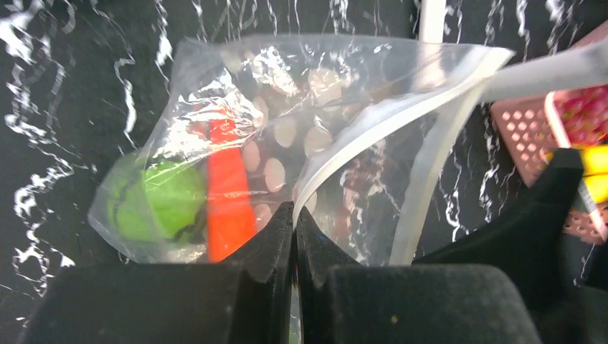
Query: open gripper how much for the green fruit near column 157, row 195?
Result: around 88 mm
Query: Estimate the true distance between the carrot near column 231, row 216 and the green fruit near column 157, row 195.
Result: around 74 mm
